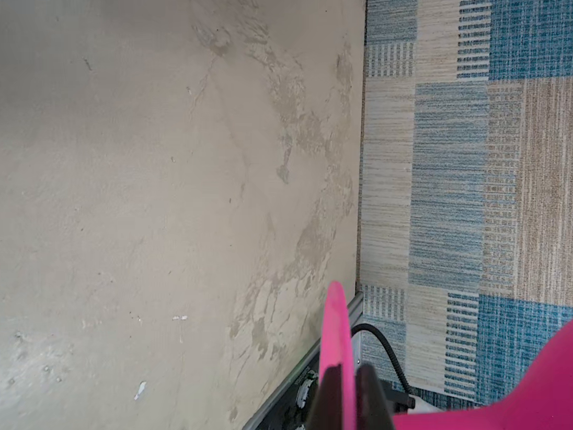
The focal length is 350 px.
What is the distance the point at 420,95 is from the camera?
2.250 feet

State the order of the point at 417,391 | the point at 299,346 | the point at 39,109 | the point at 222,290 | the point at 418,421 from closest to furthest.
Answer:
the point at 418,421 → the point at 39,109 → the point at 222,290 → the point at 299,346 → the point at 417,391

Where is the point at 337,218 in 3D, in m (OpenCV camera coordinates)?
(0.090, 0.004, 0.605)

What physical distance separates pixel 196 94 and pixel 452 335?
0.670 metres

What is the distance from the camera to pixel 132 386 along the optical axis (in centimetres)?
27.6

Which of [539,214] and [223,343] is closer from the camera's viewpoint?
[223,343]

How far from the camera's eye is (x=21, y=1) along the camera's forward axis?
0.191 meters

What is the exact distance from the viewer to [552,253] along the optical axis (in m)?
0.591

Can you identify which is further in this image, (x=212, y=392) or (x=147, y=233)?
(x=212, y=392)

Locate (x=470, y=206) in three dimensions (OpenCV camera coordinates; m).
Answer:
(0.372, -0.016, 0.658)

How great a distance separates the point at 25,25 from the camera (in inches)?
7.65

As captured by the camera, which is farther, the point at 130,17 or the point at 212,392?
the point at 212,392

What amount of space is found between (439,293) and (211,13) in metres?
0.643

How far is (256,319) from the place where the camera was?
1.340 feet

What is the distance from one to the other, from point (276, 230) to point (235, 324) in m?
0.108

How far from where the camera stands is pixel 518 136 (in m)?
0.599

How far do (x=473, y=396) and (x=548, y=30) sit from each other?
69.3 cm

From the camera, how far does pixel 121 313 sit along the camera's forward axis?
26.0 cm

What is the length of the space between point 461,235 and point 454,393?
31.4 centimetres

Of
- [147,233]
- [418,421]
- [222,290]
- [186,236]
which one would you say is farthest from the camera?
[222,290]

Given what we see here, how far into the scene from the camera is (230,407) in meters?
0.379

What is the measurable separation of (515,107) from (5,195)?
721 millimetres

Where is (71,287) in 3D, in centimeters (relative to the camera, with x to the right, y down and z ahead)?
(-11.9, 3.7, 23.1)
